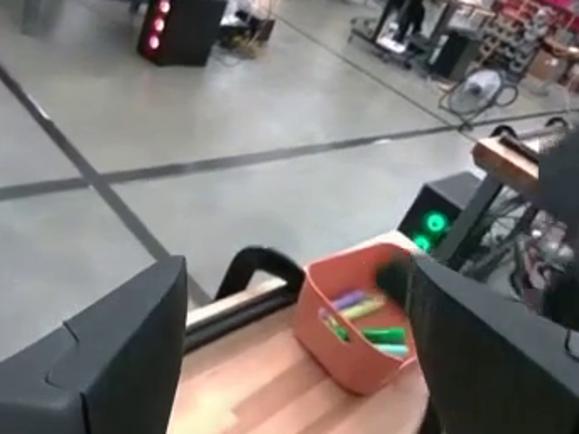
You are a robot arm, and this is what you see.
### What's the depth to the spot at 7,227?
Estimated at 1840 millimetres.

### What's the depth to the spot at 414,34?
Estimated at 5827 millimetres.

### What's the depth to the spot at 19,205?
Estimated at 1955 millimetres.

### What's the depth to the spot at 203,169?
Estimated at 2731 millimetres.

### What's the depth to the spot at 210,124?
Estimated at 3197 millimetres.

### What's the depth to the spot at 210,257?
Estimated at 2161 millimetres.

